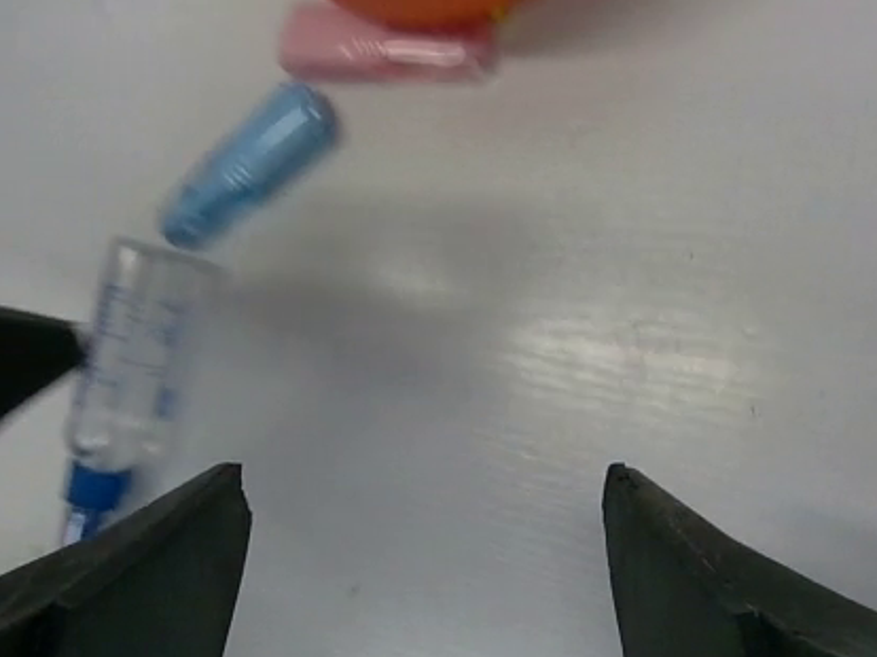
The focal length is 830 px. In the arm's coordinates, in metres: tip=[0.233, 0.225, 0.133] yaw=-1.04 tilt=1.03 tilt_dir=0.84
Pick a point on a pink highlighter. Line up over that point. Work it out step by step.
Pink highlighter: pixel (331, 43)
Where the gripper would land: (614, 474)
Offset right in the image ~ -0.099 m
Offset up in the image ~ 0.155 m
Image right, in the arm's axes = (cos(yaw), sin(yaw)) = (cos(-1.04), sin(-1.04)) = (0.506, -0.862)
Image up, in the arm's axes = (-sin(yaw), cos(yaw)) = (0.862, 0.506)
Move = offset right * image right + offset up * image up = -0.099 * (0.506, -0.862) + 0.155 * (0.862, 0.506) = (0.084, 0.164) m
New position = tip + move = (0.233, 0.225) + (0.084, 0.164) = (0.317, 0.389) m
Distance to move = sqrt(0.084**2 + 0.164**2) = 0.184 m
Lined up before the move (within 0.02 m)? 0.184 >= 0.02, so no
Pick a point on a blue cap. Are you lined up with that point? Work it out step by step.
Blue cap: pixel (289, 132)
Where the gripper would land: (614, 474)
Offset right in the image ~ -0.116 m
Offset up in the image ~ 0.124 m
Image right, in the arm's axes = (cos(yaw), sin(yaw)) = (cos(-1.04), sin(-1.04)) = (0.506, -0.862)
Image up, in the arm's axes = (-sin(yaw), cos(yaw)) = (0.862, 0.506)
Move = offset right * image right + offset up * image up = -0.116 * (0.506, -0.862) + 0.124 * (0.862, 0.506) = (0.048, 0.163) m
New position = tip + move = (0.233, 0.225) + (0.048, 0.163) = (0.281, 0.388) m
Distance to move = sqrt(0.048**2 + 0.163**2) = 0.170 m
Lined up (within 0.02 m)? 0.170 >= 0.02, so no
